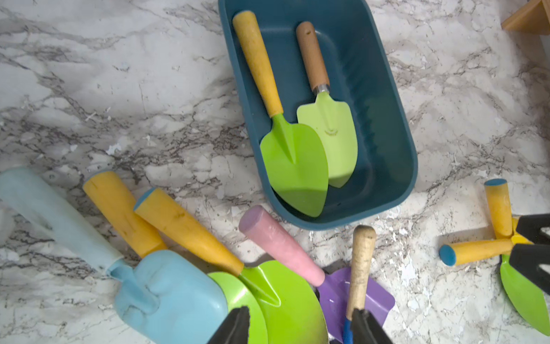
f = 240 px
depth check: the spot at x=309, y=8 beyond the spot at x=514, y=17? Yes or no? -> no
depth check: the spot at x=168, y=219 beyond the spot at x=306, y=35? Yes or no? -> no
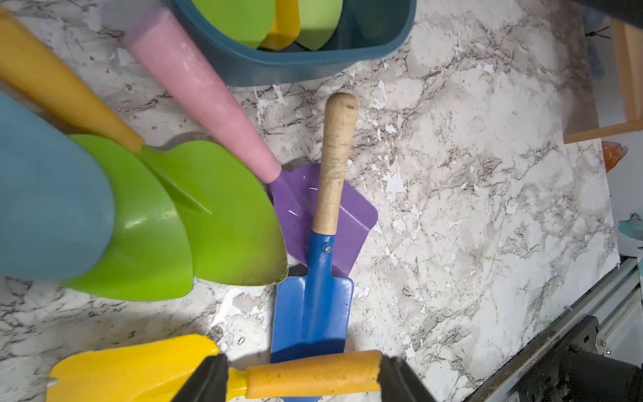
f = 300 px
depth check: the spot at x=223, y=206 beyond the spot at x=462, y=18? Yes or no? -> no
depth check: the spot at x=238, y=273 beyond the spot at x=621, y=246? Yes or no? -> no
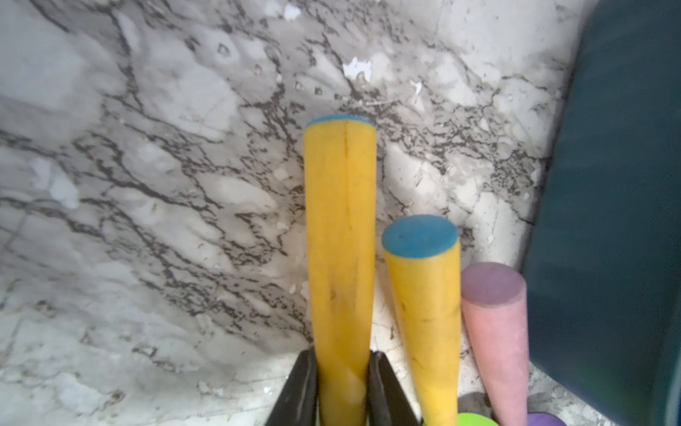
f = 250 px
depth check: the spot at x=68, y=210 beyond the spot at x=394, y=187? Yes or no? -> no
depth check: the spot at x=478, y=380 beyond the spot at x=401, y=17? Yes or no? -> yes
